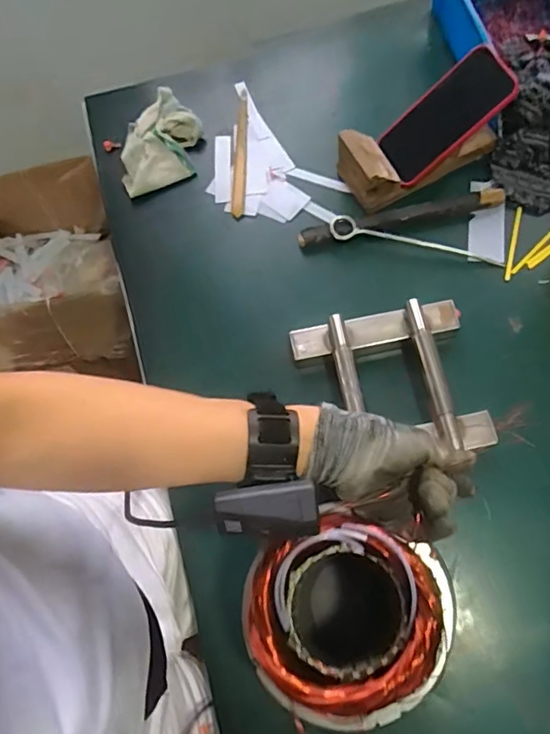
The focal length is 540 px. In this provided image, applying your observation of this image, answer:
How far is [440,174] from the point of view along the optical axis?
2.287ft

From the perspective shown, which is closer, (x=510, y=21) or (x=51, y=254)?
(x=510, y=21)

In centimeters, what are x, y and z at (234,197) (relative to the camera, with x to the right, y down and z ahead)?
(-5.3, -22.2, 72.1)

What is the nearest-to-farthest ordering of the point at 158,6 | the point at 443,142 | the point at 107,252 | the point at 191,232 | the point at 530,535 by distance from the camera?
the point at 530,535
the point at 443,142
the point at 191,232
the point at 107,252
the point at 158,6

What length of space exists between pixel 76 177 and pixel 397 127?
0.761 meters

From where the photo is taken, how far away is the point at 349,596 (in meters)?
0.533

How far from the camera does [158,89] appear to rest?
756 millimetres

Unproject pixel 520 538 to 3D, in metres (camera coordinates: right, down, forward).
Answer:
(0.263, 0.184, 0.550)

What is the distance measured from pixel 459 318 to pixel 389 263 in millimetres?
112

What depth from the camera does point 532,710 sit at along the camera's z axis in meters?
0.487

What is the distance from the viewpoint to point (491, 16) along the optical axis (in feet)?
2.535

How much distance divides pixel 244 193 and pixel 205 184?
0.174 feet

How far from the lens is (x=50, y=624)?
12.41 inches

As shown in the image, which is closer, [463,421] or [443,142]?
[463,421]

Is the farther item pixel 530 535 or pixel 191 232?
pixel 191 232

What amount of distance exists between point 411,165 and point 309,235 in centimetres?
15.3

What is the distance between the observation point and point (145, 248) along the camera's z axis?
720mm

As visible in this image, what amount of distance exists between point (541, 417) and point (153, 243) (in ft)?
1.722

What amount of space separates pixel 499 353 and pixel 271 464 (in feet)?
1.223

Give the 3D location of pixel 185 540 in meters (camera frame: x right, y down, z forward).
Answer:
(-0.095, 0.187, 0.574)

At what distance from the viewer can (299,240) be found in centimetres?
67.5

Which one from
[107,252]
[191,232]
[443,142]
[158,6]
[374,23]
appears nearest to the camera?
[443,142]

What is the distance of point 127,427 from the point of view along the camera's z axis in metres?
0.352
